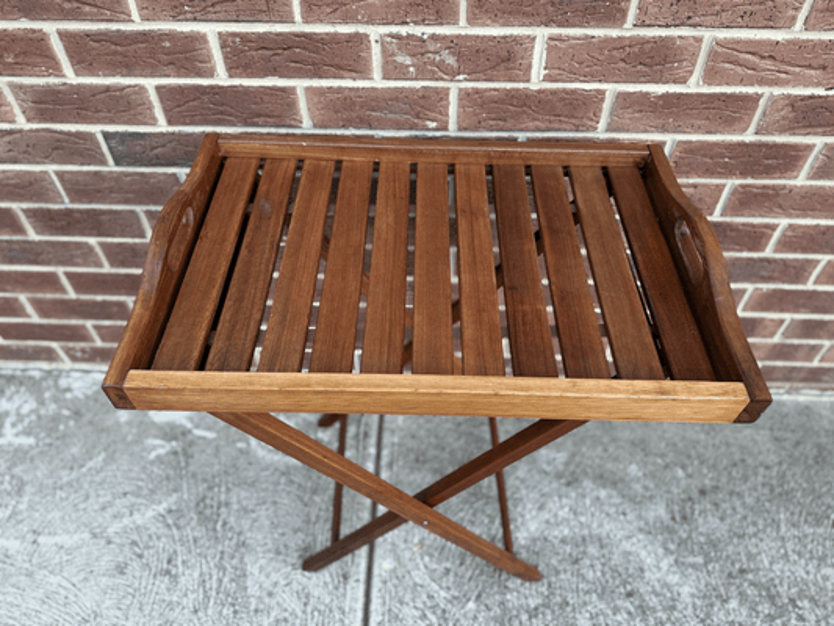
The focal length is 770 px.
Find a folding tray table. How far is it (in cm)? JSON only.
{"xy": [432, 304], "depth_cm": 89.9}
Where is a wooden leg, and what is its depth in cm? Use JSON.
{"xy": [371, 489], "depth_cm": 98.3}
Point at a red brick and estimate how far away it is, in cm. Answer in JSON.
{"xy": [683, 113], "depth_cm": 112.5}
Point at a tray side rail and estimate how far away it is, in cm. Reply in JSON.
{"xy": [706, 284], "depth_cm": 88.7}
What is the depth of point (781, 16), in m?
1.027
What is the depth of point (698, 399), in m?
0.810
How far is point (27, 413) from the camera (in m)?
1.500
